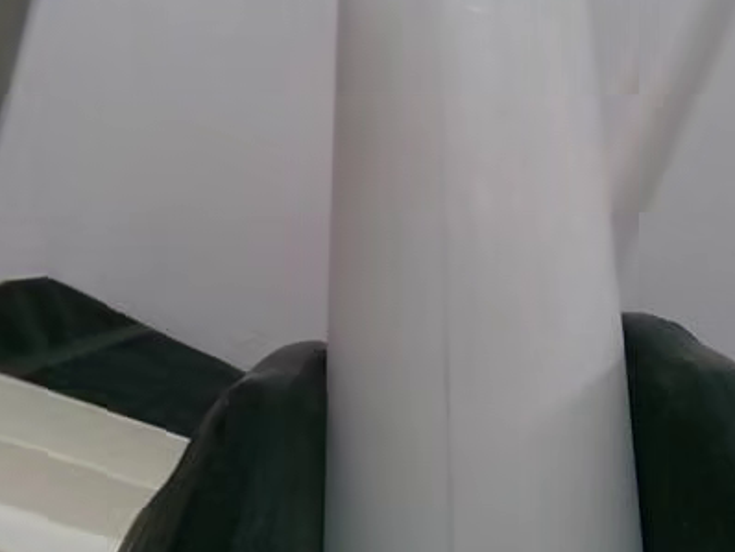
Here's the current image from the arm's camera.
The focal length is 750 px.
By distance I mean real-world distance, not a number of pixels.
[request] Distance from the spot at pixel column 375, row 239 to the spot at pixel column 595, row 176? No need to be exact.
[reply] 26 mm
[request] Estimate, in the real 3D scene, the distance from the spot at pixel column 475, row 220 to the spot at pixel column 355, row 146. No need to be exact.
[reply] 18 mm
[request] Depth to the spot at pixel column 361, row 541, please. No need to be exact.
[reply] 74 mm
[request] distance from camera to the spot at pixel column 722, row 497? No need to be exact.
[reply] 59 mm
